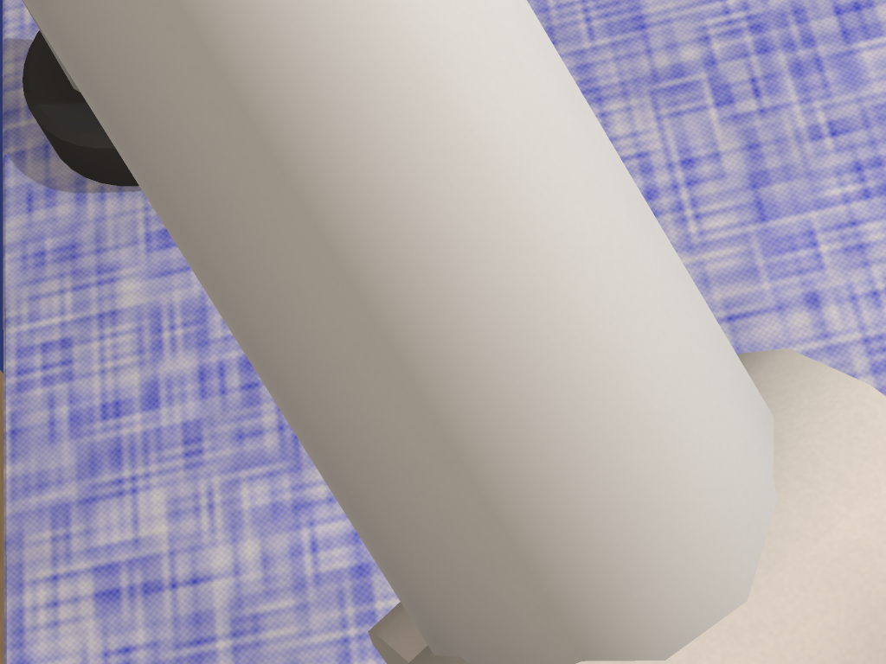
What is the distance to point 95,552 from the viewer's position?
0.715 meters

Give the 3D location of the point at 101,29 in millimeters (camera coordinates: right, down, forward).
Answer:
(-40, -36, 222)

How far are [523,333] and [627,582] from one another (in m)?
0.032

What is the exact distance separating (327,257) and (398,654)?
31.0 centimetres

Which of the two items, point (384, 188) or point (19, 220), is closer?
point (384, 188)

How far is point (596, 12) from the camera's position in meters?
0.803

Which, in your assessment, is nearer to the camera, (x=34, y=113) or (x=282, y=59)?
(x=282, y=59)

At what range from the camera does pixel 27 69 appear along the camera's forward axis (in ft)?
2.638

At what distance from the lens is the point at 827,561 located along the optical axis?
0.742 ft

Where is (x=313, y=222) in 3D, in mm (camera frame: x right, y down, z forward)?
(-15, -13, 219)

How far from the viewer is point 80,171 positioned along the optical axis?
2.640ft

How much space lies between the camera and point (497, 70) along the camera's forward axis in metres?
0.223

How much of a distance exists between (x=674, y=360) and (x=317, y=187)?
0.048m

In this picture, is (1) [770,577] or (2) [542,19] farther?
(2) [542,19]

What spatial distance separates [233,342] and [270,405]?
3.5 centimetres

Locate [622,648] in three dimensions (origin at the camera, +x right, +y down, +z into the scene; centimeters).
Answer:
(2.1, 3.8, 22.5)

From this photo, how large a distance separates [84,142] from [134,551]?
0.178m

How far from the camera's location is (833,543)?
0.227 metres

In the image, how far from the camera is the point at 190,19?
21.6 cm

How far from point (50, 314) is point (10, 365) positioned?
1.06 inches

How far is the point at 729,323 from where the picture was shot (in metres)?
0.711
